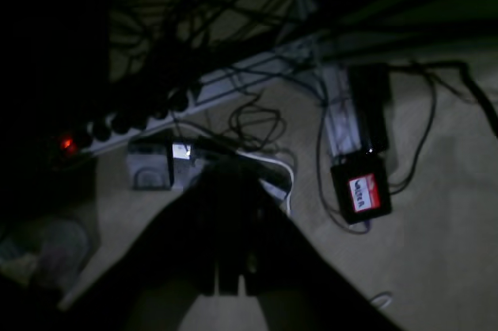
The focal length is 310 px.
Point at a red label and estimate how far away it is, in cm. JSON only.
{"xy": [361, 189], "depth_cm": 63.0}
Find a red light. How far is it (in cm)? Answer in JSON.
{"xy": [68, 143], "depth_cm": 61.0}
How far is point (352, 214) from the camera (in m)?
0.65
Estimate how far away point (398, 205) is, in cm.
73.5
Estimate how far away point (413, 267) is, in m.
0.79
